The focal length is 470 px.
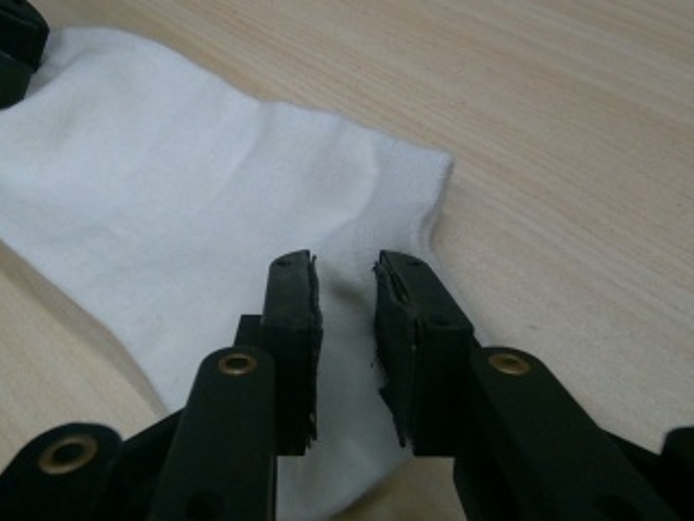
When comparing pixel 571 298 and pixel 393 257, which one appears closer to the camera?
pixel 393 257

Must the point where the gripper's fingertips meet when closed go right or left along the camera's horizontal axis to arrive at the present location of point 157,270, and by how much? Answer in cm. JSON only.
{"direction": "left", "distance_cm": 4.6}

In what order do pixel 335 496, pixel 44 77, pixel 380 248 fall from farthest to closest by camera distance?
pixel 44 77 → pixel 380 248 → pixel 335 496

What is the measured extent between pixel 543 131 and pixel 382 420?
3.81 inches

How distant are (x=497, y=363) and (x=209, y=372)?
4.3 centimetres

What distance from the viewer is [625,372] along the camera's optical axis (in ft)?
0.370

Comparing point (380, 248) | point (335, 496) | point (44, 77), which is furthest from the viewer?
point (44, 77)

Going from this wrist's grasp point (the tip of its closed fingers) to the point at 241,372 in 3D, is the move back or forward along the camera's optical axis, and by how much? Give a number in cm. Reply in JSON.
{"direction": "back", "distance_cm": 4.5}

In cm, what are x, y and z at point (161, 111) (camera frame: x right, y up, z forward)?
(-6.1, 4.9, 15.0)

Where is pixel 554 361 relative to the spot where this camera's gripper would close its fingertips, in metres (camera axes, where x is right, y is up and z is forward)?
(0.050, -0.017, 0.002)

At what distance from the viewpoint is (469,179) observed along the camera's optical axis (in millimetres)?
136

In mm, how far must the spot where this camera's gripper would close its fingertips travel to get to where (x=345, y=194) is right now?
25

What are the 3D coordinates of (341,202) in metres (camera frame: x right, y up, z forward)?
(-0.002, 0.015, 0.120)

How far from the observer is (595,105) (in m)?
0.143

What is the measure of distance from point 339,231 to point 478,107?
6.5cm

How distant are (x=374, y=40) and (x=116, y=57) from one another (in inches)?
3.48

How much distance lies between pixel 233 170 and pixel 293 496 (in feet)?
0.289

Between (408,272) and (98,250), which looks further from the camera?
(98,250)

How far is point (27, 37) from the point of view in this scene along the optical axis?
14.7cm

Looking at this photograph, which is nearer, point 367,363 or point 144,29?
point 367,363

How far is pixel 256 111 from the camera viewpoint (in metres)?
0.145

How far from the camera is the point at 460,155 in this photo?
13.9 centimetres

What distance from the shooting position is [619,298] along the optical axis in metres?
0.120

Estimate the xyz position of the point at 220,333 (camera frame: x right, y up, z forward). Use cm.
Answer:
(-2.8, -1.6, 10.1)

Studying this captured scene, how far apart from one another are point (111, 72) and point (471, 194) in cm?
12.3

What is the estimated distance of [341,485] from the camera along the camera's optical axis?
0.085 meters

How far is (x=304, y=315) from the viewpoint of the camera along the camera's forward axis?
0.076 m
